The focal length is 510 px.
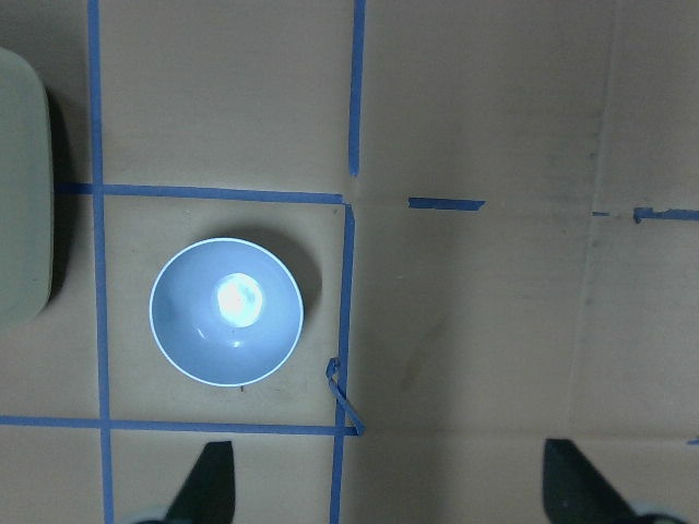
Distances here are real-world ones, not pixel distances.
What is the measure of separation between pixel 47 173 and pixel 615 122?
0.523 meters

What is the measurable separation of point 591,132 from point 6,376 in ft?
2.030

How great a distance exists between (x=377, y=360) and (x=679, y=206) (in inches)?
13.08

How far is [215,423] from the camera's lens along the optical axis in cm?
51.7

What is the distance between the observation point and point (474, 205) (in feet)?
1.594

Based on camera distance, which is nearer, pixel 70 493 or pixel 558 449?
pixel 558 449

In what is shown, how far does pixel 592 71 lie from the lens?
1.539ft

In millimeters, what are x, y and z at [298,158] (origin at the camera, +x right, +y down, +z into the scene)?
(-52, -96, 475)

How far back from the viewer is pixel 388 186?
0.481 m

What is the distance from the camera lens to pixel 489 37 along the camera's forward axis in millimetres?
462

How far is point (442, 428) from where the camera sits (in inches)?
20.58

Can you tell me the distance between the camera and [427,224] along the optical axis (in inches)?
19.20

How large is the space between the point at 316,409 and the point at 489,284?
0.711 feet

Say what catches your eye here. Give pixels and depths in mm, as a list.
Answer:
- blue bowl (226,311): 496 mm

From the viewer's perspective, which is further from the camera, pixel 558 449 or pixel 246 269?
pixel 246 269

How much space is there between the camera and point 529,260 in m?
0.495

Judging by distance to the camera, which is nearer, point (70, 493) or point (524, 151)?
point (524, 151)

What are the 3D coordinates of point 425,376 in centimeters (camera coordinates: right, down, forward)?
(7.2, 11.7, 51.3)
